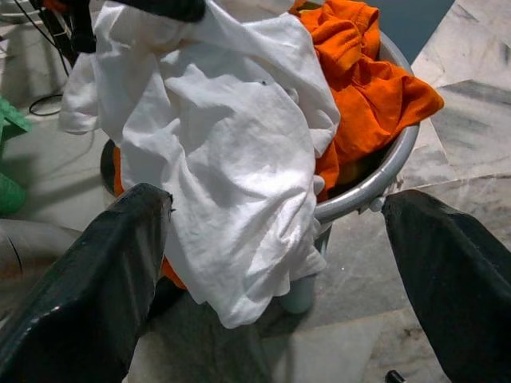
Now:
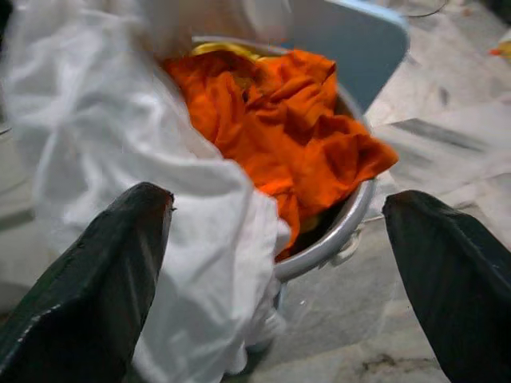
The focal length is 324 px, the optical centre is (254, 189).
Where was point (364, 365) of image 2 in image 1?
[406, 331]
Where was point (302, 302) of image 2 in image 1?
[343, 268]
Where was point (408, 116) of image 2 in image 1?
[461, 78]
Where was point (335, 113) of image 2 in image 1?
[377, 60]
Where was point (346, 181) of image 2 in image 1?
[388, 127]
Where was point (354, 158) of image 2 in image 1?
[397, 103]
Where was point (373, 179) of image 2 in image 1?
[417, 125]
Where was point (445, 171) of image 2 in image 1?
[503, 136]
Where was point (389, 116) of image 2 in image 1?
[439, 78]
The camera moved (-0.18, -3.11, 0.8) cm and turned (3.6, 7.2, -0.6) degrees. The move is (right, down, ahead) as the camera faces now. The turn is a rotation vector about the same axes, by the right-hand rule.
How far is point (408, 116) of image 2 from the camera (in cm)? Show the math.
Match in image 1: (461, 78)
Lens distortion: small
Without the rotation = (461, 78) rotated by (-3.6, -7.2, 0.6) degrees = (406, 109)
Parallax in y = 109 − 116 = -7 px, too small to triangulate
Depth by eye ≈ 116.6 cm
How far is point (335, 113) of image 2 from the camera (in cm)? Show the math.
Match in image 1: (377, 60)
Lens distortion: small
Without the rotation = (377, 60) rotated by (-3.6, -7.2, 0.6) degrees = (331, 88)
Parallax in y = 88 − 113 = -25 px
Pixels from centre = 88 − 189 = -101 px
Depth = (focal length × move down − pixels from centre × move ahead) ÷ parallax = (324 × (-3.11) − (-101) × 0.8) ÷ (-25) = (-1007.64 − (-80.8)) ÷ (-25) = -926.84 ÷ (-25) = 37.1 cm
